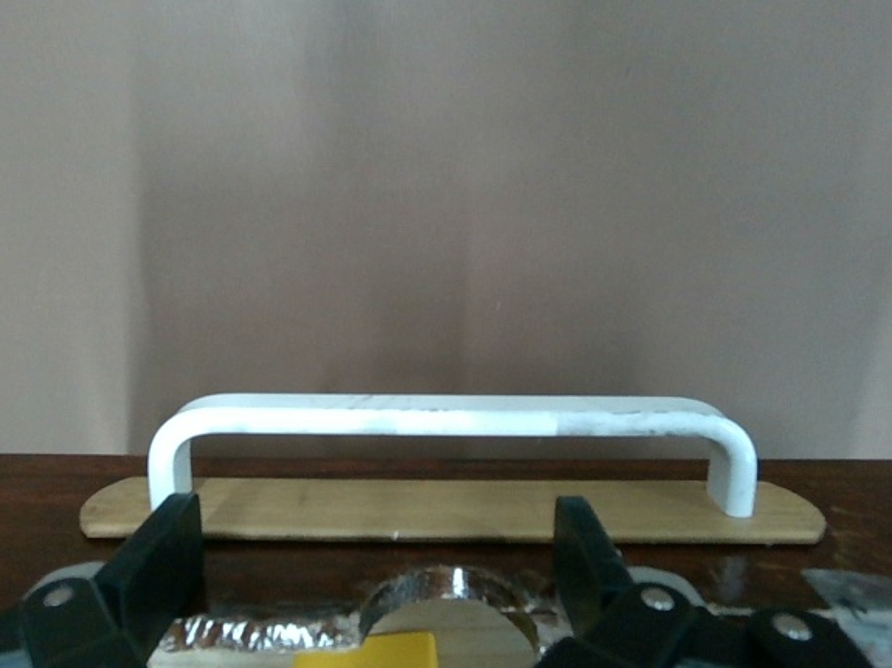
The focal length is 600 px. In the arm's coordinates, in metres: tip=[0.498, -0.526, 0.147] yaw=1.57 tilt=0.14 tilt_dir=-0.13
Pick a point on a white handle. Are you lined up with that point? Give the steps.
White handle: pixel (418, 416)
Going straight down, the gripper lands at: (379, 507)
Gap right in the image ≈ 0.012 m
Gap up in the image ≈ 0.023 m
Image right, in the arm's axes = (cos(yaw), sin(yaw)) = (cos(1.57), sin(1.57)) = (0.001, 1.000)
Image up, in the arm's axes = (-sin(yaw), cos(yaw)) = (-1.000, 0.001)
Move = gap right × image right + gap up × image up = 0.012 × (0.001, 1.000) + 0.023 × (-1.000, 0.001) = (-0.023, 0.012) m
Goal = tip + move = (0.498, -0.526) + (-0.023, 0.012) = (0.475, -0.514) m
Distance to move = √((-0.023)² + 0.012²) = 0.026 m
Lined up (within 0.02 m)? 0.026 ≥ 0.02, so no
